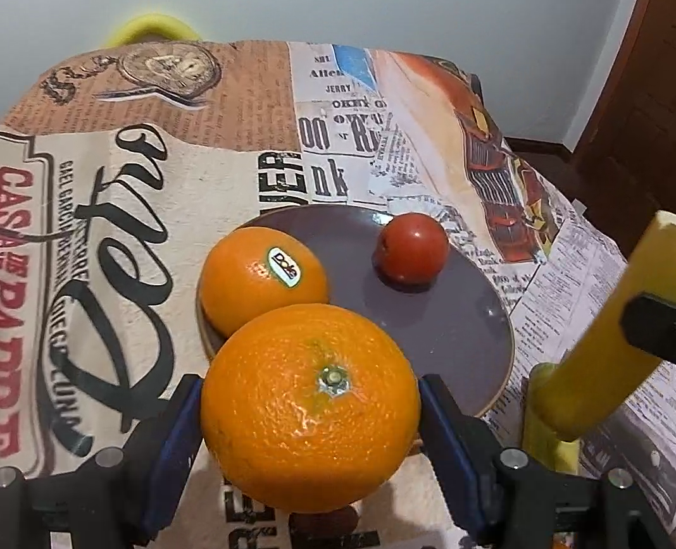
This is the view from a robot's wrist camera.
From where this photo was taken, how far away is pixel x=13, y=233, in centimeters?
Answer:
21.9cm.
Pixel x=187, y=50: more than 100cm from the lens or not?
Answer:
No.
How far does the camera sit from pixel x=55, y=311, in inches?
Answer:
7.2in.
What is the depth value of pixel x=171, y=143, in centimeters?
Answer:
31.3cm.
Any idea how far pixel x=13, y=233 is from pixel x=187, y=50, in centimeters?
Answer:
32.5cm.
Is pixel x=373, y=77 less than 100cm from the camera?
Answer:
Yes.
